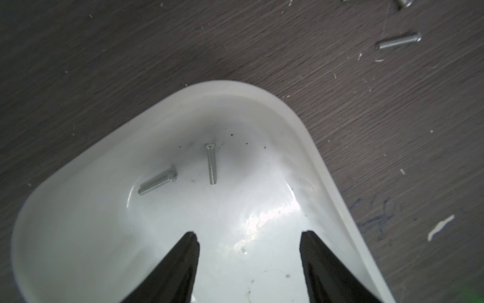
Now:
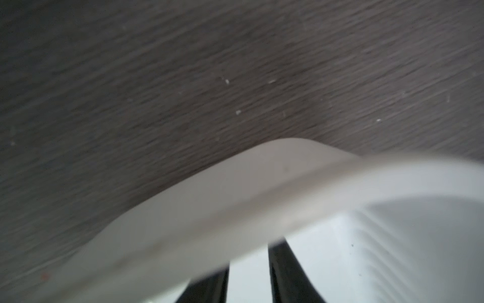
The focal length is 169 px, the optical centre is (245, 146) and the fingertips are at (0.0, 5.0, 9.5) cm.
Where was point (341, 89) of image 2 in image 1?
[257, 80]
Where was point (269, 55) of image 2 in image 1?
[208, 67]
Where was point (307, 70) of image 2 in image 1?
[233, 72]
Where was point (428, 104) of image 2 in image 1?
[321, 81]
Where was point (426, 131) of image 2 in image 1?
[326, 99]
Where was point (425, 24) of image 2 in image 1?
[302, 34]
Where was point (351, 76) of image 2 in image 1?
[262, 71]
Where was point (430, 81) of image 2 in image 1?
[317, 66]
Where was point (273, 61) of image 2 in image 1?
[211, 70]
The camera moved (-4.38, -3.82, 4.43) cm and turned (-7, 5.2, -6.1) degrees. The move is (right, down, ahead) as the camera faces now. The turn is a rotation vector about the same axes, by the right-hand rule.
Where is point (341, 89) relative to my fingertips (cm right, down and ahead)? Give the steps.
Match in image 1: (257, 80)
Lens distortion: small
Corrected for the turn = (257, 80) rotated by (7, -5.2, 6.1) degrees = (250, 56)
Shift in x = 250 - 341 = -91 px
Pixels from centre = 250 - 245 = 5 px
Depth = (focal length * move right - pixels from centre * move ahead) / shift = (169 * (-4.38) - 5 * 4.43) / (-91) = (-740.22 - 22.15) / (-91) = -762.37 / (-91) = 8.4 cm
Right of the camera ~ 4.8 cm
Down from the camera ~ -2.6 cm
From the fingertips = (right, down, depth) - fingertips = (4.8, -2.6, 8.4) - (0.0, 5.0, 9.5) = (4.8, -7.6, -1.1) cm
Would closing now pinch that exact spot? no
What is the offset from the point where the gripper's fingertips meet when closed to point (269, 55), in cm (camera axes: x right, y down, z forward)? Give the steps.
Match in image 1: (208, 67)
Lens distortion: small
Corrected for the turn = (208, 67) rotated by (7, -5.2, 6.1) degrees = (199, 33)
Shift in x = 199 - 269 = -70 px
Pixels from centre = 199 - 245 = -46 px
Depth = (focal length * move right - pixels from centre * move ahead) / shift = (169 * (-4.38) - (-46) * 4.43) / (-70) = (-740.22 - (-203.78)) / (-70) = -536.44 / (-70) = 7.7 cm
Right of the camera ~ 1.1 cm
Down from the camera ~ -3.8 cm
From the fingertips = (right, down, depth) - fingertips = (1.1, -3.8, 7.7) - (0.0, 5.0, 9.5) = (1.1, -8.8, -1.8) cm
Would closing now pinch that exact spot? no
